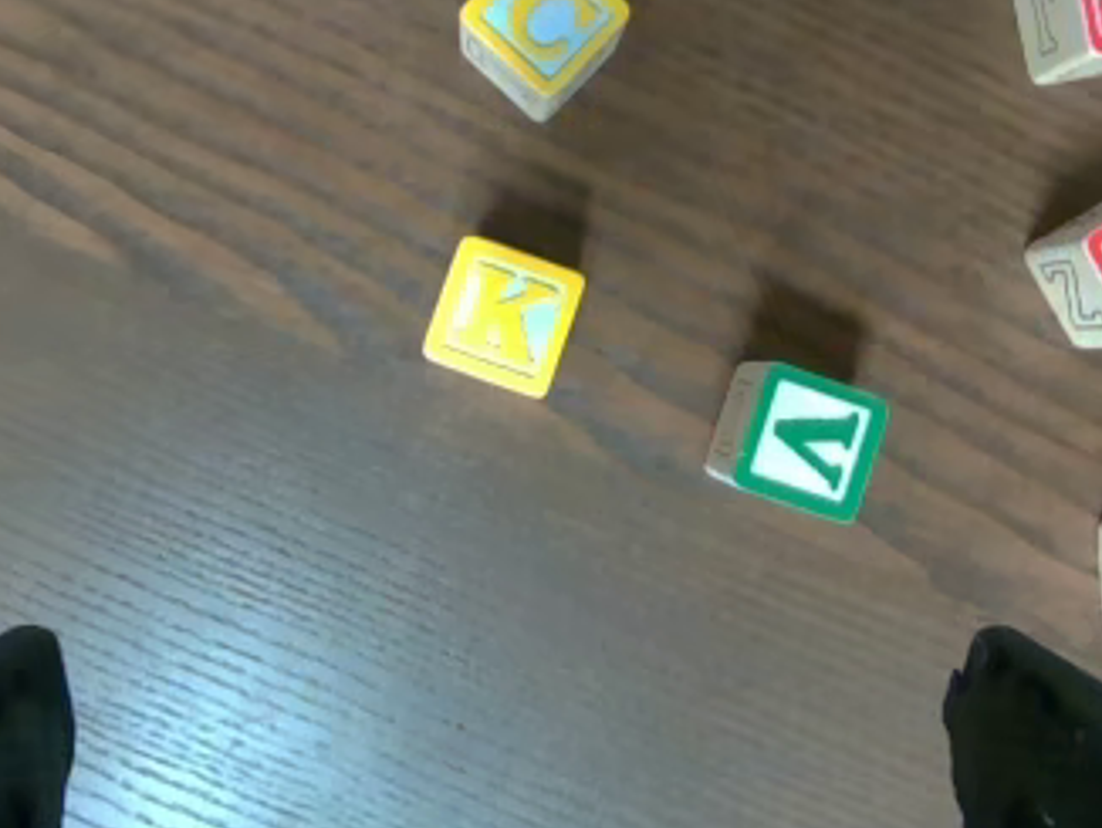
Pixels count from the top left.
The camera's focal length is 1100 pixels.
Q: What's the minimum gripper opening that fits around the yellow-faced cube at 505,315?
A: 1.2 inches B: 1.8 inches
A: A
